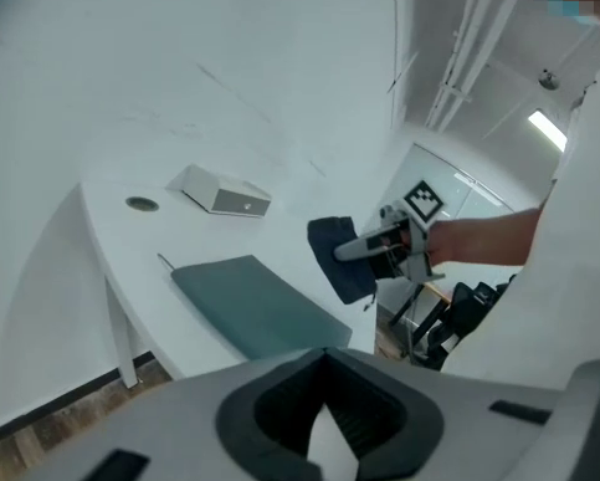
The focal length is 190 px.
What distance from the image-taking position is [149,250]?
0.723 ft

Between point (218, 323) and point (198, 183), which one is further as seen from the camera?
point (198, 183)

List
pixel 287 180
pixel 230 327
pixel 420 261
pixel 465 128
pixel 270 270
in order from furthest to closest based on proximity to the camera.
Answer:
pixel 465 128 → pixel 287 180 → pixel 270 270 → pixel 420 261 → pixel 230 327

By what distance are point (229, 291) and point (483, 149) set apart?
337.9 centimetres

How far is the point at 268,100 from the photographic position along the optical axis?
522 mm

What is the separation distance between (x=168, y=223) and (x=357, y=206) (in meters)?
2.213

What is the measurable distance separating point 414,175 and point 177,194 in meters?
2.662

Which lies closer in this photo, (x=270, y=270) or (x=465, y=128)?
(x=270, y=270)

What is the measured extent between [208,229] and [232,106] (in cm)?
34.9

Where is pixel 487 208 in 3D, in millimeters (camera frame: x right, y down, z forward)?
(2594, -527, 1886)

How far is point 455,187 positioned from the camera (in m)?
2.037

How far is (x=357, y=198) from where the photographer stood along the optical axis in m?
2.093

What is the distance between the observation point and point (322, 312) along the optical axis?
26.6 centimetres

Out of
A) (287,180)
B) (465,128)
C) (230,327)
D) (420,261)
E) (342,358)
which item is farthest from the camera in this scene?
(465,128)

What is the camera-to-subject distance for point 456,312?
1.149 meters

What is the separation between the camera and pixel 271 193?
2.678 ft

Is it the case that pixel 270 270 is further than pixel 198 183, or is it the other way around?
pixel 198 183

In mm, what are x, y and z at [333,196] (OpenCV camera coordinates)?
(263, -351, 1470)

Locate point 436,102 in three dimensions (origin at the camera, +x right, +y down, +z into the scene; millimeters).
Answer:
(1471, -1610, 1549)

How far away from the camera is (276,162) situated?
73.2 cm

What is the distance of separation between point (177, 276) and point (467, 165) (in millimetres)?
3178

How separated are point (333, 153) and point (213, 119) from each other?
2.652ft

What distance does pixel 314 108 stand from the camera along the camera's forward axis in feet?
2.344
